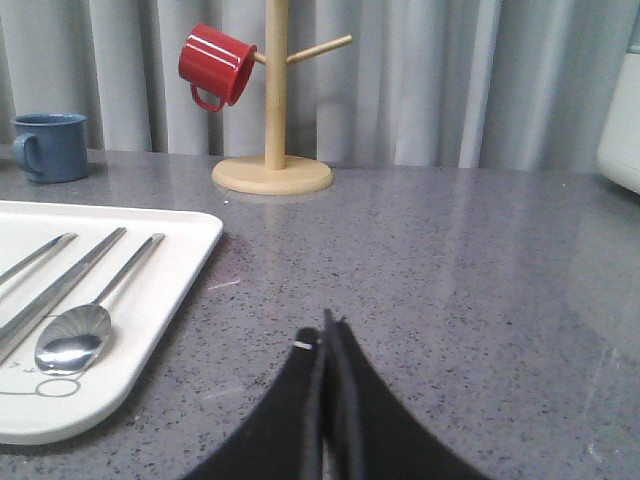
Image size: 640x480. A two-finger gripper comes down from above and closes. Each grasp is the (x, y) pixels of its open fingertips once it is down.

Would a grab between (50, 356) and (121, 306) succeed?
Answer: No

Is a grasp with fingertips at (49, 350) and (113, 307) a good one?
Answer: No

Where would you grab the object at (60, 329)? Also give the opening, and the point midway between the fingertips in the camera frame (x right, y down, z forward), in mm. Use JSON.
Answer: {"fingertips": [[21, 334], [137, 334]], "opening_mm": 63, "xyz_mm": [-133, 60, 279]}

